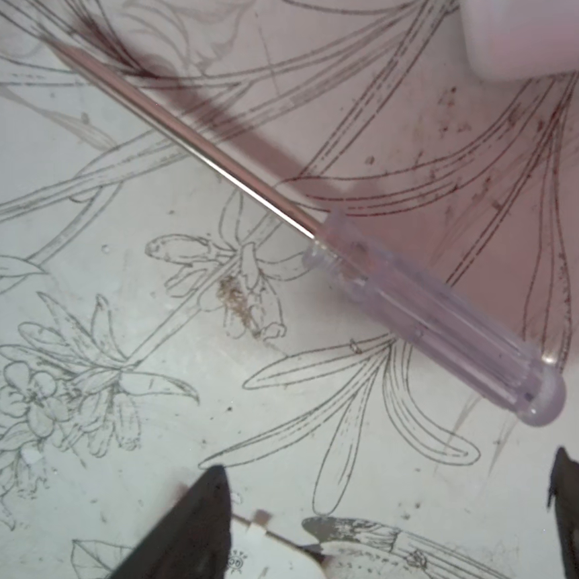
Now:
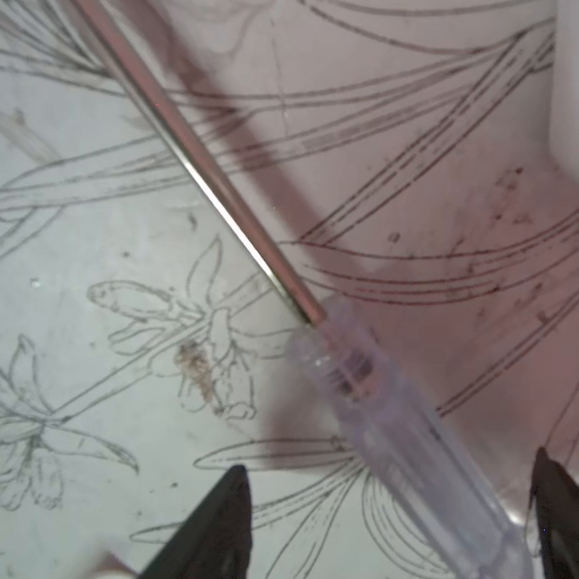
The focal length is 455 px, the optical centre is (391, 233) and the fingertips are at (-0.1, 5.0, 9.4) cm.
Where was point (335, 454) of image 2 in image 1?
[355, 356]
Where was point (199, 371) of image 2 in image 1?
[237, 301]
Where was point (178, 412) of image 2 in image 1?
[225, 340]
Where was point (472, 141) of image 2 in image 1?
[414, 74]
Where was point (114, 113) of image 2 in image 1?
[153, 102]
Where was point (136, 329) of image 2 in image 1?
[185, 273]
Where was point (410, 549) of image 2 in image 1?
[432, 437]
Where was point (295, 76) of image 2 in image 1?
[278, 50]
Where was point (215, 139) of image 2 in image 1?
[226, 108]
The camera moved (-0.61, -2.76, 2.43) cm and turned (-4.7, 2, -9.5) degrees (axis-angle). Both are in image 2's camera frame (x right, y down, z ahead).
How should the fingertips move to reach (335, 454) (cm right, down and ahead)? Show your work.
Match in image 1: (355, 356)
Lens distortion: small
Without the rotation = (355, 356) rotated by (4.7, -2, 9.5) degrees = (323, 309)
Disparity in y = 309 − 454 = -145 px
Pixels from centre = 309 − 233 = 76 px
Depth = (focal length × move down − pixels from centre × move ahead) ÷ disparity = (455 × (-2.76) − 76 × 2.43) ÷ (-145) = (-1255.8 − 184.68) ÷ (-145) = -1440.48 ÷ (-145) = 9.9 cm
Right of the camera ≈ -1.2 cm
Down from the camera ≈ 4.5 cm
From the fingertips = (right, down, depth) − fingertips = (-1.2, 4.5, 9.9) − (-0.1, 5.0, 9.4) = (-1.1, -0.5, 0.5) cm
Between the fingers? maybe
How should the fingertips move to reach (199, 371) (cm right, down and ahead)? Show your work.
Match in image 1: (237, 301)
Lens distortion: small
Without the rotation = (237, 301) rotated by (4.7, -2, 9.5) degrees = (214, 236)
Disparity in y = 236 − 371 = -135 px
Pixels from centre = 236 − 233 = 3 px
Depth = (focal length × move down − pixels from centre × move ahead) ÷ disparity = (455 × (-2.76) − 3 × 2.43) ÷ (-135) = (-1255.8 − 7.29) ÷ (-135) = -1263.09 ÷ (-135) = 9.4 cm
Right of the camera ≈ -4.0 cm
Down from the camera ≈ 2.7 cm
From the fingertips = (right, down, depth) − fingertips = (-4.0, 2.7, 9.4) − (-0.1, 5.0, 9.4) = (-3.9, -2.3, 0.0) cm
Between the fingers? no
